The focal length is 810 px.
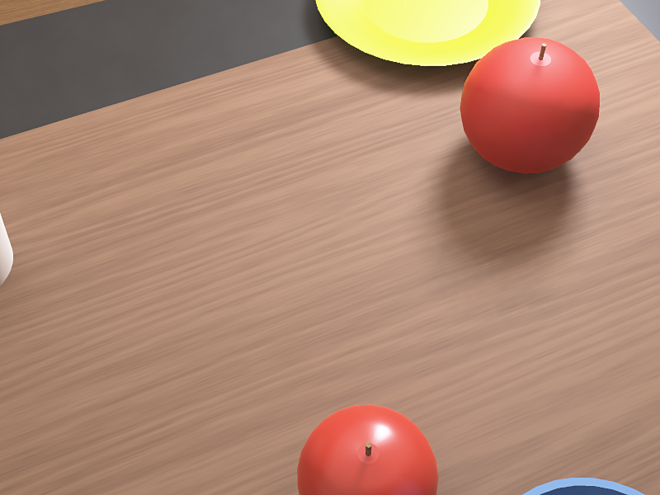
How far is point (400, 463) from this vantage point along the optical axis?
1.130 ft

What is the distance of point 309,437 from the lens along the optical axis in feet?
1.205

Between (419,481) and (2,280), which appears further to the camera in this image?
(2,280)

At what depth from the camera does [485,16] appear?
58.2 cm

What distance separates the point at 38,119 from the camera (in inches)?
21.29

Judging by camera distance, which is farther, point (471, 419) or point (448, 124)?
point (448, 124)

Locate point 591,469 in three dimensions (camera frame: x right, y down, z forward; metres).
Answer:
(0.128, 0.109, 0.398)

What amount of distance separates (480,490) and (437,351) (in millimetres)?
77

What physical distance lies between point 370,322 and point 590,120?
169 millimetres

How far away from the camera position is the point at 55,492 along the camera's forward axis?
1.307 feet

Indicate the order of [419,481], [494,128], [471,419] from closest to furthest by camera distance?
[419,481]
[471,419]
[494,128]

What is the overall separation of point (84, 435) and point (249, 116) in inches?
9.11

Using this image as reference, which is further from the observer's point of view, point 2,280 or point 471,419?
point 2,280

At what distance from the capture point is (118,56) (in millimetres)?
573

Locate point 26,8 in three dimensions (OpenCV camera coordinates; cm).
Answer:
(-58.0, -45.7, 155.3)

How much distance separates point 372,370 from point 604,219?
171 mm

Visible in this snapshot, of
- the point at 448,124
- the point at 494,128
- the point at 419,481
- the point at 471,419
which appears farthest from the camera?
the point at 448,124

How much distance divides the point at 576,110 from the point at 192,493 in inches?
11.35

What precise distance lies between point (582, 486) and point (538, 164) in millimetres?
220

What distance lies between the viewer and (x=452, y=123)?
1.739 ft

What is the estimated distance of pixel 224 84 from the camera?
0.555 meters

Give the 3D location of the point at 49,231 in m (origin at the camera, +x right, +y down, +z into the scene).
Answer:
(-0.169, -0.010, 0.488)

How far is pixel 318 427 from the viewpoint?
0.367 meters
